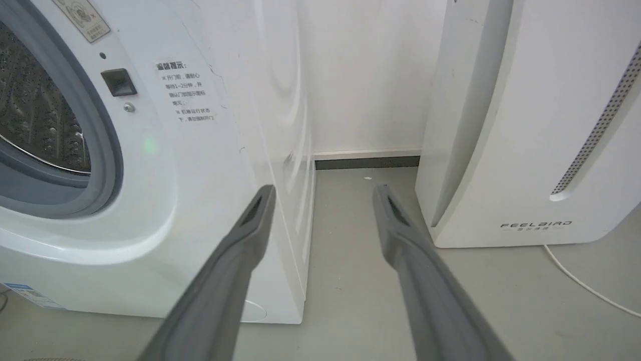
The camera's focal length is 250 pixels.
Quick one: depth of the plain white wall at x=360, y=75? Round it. About 66 centimetres.
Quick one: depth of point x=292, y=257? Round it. About 40 centimetres.
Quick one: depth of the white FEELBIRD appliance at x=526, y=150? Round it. About 38 centimetres.
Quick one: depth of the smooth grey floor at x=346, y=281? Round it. About 56 centimetres.
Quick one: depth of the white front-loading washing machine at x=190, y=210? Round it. About 27 centimetres.
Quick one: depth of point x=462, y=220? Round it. About 50 centimetres.
